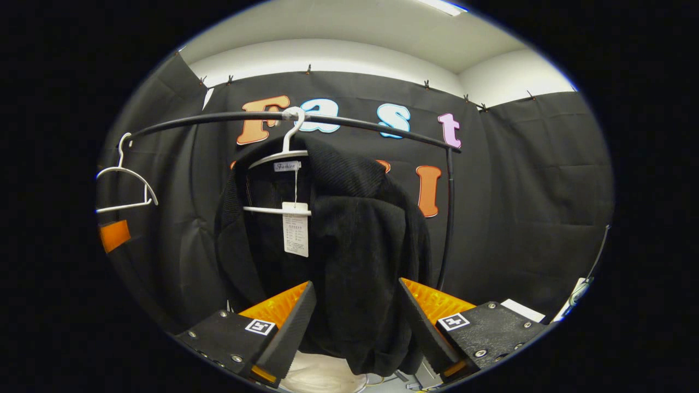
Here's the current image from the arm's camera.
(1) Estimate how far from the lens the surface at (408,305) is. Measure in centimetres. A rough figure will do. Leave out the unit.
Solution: 10
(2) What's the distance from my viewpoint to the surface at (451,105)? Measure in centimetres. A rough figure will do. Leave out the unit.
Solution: 100
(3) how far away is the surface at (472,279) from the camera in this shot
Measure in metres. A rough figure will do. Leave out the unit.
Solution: 1.05
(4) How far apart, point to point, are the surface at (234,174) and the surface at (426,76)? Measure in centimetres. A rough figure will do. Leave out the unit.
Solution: 167
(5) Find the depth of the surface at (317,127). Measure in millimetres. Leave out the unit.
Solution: 847
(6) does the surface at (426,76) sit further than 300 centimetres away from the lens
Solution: no
